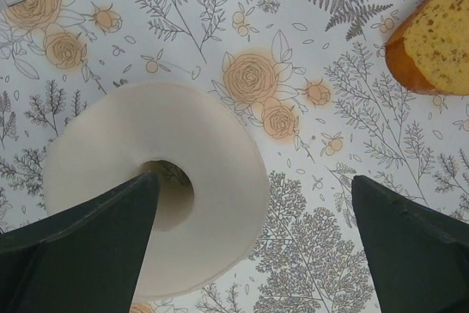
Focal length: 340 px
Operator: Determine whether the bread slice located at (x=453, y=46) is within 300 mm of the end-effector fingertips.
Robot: Yes
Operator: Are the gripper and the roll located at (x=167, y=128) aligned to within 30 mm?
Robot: No
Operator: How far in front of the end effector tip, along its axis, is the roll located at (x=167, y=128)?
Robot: 28 mm
